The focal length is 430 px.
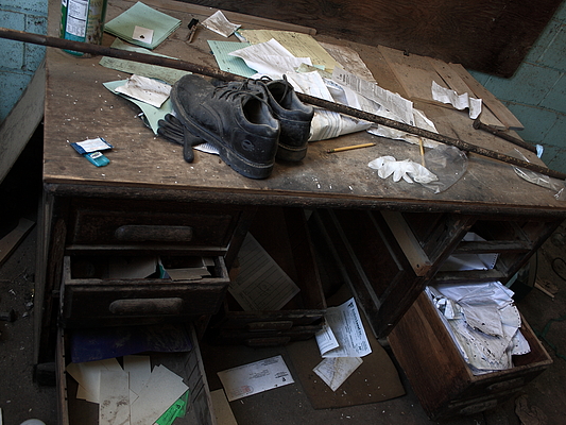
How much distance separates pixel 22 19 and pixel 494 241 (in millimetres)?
1849

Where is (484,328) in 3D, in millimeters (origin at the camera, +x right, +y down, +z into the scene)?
(727, 419, 1532)

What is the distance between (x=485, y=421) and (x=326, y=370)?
2.26 feet

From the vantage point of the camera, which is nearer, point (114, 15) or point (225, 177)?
point (225, 177)

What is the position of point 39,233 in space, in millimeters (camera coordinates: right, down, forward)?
(-862, 73, 1542)

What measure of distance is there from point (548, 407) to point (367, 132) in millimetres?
1497

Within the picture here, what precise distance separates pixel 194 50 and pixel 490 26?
59.7 inches

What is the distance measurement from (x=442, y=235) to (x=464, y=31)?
3.94 feet

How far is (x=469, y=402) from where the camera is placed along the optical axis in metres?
1.52

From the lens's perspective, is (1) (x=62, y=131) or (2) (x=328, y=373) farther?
(2) (x=328, y=373)

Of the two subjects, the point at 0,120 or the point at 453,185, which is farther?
the point at 0,120

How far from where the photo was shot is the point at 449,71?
2.01m

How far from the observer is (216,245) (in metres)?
1.11

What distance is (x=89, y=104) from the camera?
3.31ft

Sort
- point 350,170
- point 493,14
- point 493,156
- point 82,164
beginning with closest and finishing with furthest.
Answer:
1. point 82,164
2. point 350,170
3. point 493,156
4. point 493,14

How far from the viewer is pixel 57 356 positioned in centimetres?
112

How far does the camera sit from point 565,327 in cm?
230

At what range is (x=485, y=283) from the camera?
5.66 feet

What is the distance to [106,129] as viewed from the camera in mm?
956

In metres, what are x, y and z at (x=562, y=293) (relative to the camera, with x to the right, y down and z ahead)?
(1.66, 0.48, 2.51)

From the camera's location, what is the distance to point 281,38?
162 centimetres

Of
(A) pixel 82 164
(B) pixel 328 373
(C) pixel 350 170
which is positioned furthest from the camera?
(B) pixel 328 373

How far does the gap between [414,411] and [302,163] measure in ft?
3.84
